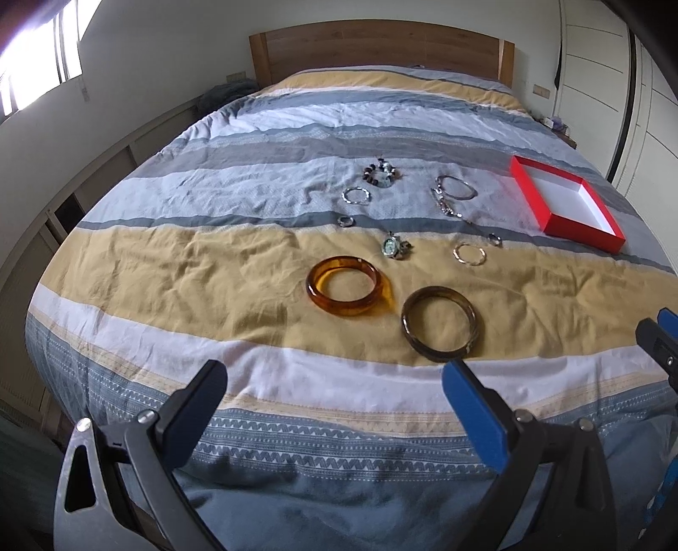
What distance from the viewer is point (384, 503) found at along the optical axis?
4.91 inches

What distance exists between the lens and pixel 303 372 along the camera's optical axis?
0.22 m

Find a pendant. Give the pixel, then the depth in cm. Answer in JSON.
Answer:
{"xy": [395, 247], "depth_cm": 29.0}

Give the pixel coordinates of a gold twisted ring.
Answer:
(469,254)

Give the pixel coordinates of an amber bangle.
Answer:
(348, 292)

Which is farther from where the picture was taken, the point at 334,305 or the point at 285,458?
the point at 334,305

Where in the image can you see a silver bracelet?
(356, 196)

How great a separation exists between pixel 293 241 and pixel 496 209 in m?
0.32

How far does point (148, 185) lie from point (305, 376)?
602 millimetres

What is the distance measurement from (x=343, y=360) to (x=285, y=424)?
74mm

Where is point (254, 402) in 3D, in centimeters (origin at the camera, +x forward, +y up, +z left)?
(19.9, -10.0, 7.0)

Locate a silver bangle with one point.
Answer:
(456, 187)

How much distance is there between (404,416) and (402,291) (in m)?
0.12

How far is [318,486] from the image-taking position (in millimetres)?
141

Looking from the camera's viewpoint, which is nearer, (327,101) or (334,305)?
(334,305)

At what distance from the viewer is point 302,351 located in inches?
8.96

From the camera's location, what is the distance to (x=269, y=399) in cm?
20.2

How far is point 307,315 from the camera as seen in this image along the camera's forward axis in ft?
0.81

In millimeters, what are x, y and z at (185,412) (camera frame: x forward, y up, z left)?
(70, -43, 51)

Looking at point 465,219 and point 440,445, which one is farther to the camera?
point 465,219

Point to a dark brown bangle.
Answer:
[441, 324]

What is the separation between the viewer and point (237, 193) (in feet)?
1.34

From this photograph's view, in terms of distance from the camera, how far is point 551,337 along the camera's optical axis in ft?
0.67
